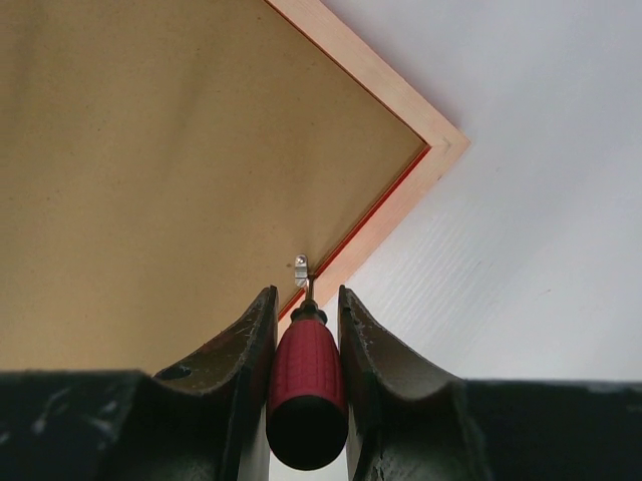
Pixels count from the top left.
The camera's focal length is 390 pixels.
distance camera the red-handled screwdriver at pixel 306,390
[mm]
93

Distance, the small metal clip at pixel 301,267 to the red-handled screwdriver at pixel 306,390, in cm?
16.2

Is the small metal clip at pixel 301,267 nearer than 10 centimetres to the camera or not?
Nope

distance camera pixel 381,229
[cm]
24.8

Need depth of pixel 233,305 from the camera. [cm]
26.4

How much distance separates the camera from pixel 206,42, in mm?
201

